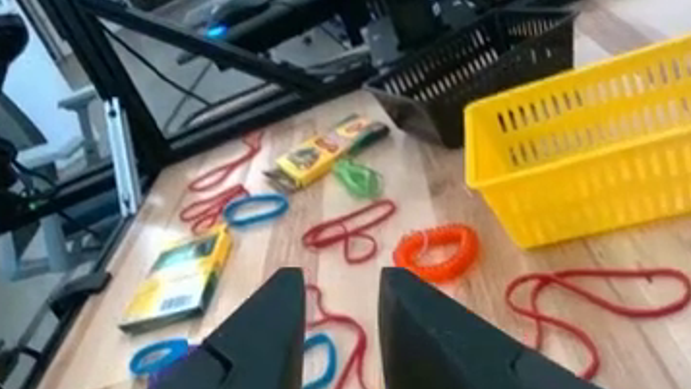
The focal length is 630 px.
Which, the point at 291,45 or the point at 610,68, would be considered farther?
the point at 291,45

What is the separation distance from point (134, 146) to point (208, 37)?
166mm

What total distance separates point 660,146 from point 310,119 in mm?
454

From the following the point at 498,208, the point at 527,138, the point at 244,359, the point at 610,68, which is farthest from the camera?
the point at 527,138

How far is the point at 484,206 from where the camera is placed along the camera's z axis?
43.4 centimetres

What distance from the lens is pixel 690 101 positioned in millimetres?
410

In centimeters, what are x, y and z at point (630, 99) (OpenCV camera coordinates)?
(17.9, -6.0, 41.6)

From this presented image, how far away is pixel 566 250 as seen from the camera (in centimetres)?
36.4

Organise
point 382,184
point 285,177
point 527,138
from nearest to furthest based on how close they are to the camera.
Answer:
point 527,138 < point 382,184 < point 285,177

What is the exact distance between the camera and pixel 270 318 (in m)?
0.082

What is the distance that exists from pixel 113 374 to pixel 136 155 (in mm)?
392

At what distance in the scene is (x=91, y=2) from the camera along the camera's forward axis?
69.3 centimetres

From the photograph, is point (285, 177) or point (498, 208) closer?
point (498, 208)

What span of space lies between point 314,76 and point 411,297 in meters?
0.679

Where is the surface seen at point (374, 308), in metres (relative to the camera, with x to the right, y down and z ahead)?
(0.017, 0.069, 0.385)

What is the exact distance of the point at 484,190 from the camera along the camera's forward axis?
347 mm

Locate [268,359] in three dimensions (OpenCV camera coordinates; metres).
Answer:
(-0.009, 0.018, 0.070)

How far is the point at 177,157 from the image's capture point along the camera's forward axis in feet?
2.591

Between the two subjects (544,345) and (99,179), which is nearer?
(544,345)

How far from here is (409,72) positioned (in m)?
0.586

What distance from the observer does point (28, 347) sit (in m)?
0.492

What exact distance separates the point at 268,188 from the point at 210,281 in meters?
0.149

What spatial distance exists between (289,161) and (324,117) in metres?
0.121
